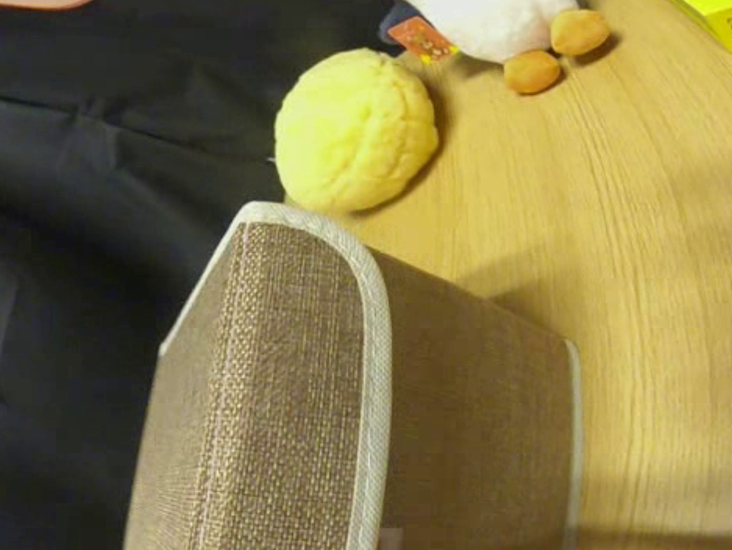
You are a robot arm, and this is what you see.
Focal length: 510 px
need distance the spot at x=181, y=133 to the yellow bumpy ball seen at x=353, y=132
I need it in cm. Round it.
60 centimeters.

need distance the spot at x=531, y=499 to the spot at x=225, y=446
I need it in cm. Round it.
15 centimeters.

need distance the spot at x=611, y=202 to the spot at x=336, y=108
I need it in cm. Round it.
23 centimeters.

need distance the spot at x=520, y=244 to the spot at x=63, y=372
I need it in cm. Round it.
74 centimeters.

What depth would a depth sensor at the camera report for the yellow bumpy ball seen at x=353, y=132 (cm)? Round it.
40 centimeters.

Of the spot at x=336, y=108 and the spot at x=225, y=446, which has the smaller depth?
The spot at x=225, y=446.

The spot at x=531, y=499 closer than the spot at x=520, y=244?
Yep.

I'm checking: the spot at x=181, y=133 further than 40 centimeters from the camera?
Yep.

